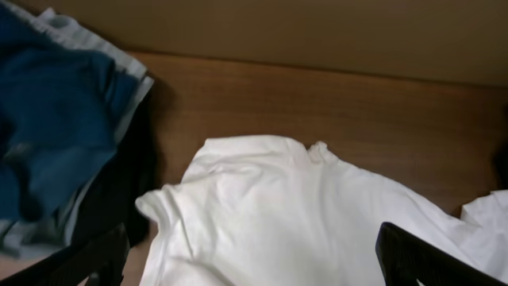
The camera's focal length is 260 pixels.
How far from the camera would you say the black garment seen at [124, 181] is? Answer in inches. No need to be exact. Reply in plain English.
13 inches.
What is the lateral distance, with direction, from the gripper tips to the white garment seen at [271, 217]? Answer in inches. No need to be exact. Reply in plain English.
Approximately 1 inch to the right.
how far sideways is the black garment seen at [124, 181] from the tool tip
Answer in inches. No need to be exact. Reply in plain English.
About 6 inches to the left, I think.
